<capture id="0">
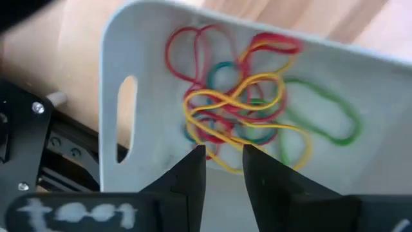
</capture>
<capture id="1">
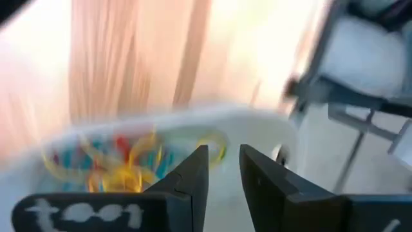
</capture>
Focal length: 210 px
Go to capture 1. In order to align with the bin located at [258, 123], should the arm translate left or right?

right

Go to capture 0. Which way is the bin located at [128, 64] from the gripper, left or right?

left

